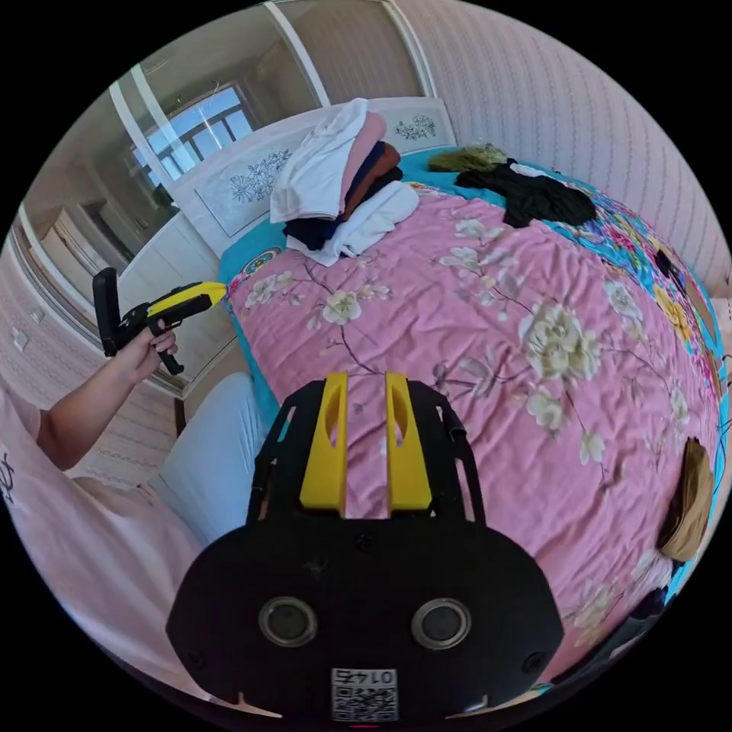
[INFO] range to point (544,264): 34.8 cm
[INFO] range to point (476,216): 48.4 cm
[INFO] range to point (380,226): 50.6 cm
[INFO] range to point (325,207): 37.1 cm
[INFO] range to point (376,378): 34.3 cm
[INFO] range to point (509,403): 27.1 cm
